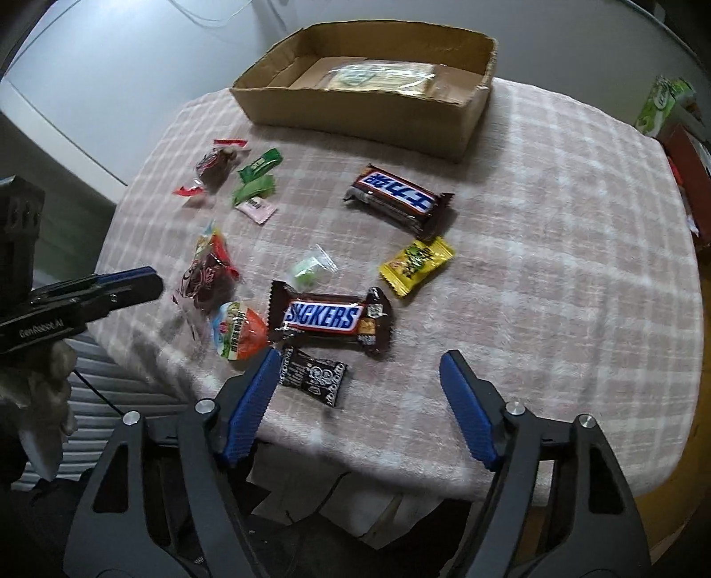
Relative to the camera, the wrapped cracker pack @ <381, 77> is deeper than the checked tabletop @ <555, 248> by 3.7 cm.
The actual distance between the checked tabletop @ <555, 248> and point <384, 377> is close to 15.2 cm.
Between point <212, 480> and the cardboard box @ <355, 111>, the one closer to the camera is point <212, 480>.
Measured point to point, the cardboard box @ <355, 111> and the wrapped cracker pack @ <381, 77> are 5.2 cm apart.
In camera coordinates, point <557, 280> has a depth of 15.3 cm.
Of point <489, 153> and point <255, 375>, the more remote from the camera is point <489, 153>.
